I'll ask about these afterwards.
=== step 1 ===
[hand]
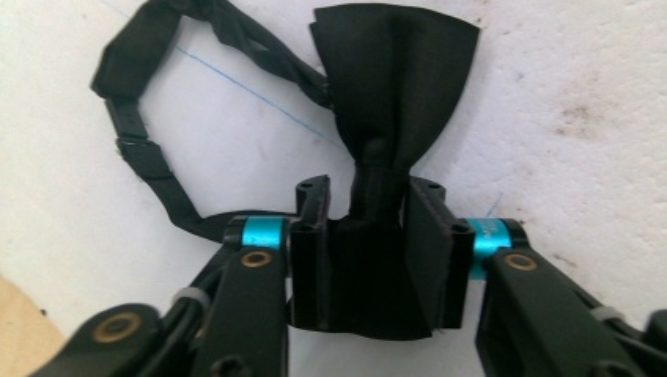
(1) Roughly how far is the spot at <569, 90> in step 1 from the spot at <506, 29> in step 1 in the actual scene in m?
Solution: 0.025 m
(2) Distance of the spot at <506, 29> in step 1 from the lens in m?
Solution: 0.101 m
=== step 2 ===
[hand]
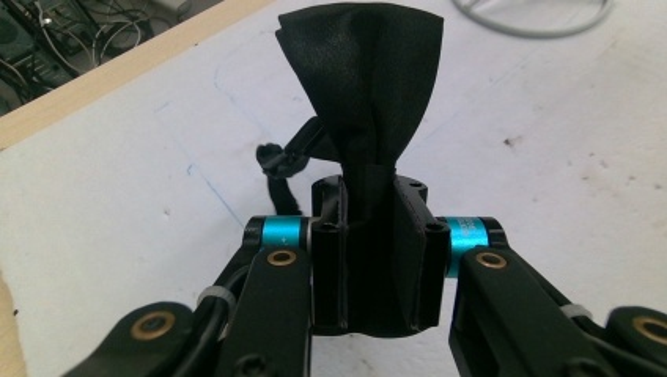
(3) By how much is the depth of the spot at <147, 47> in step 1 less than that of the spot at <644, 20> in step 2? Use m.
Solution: 0.152 m
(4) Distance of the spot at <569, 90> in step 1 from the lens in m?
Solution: 0.097 m
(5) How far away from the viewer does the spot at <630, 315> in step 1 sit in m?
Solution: 0.095 m
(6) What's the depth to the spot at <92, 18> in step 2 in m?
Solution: 1.275 m
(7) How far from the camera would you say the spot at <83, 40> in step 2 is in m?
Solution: 1.267 m
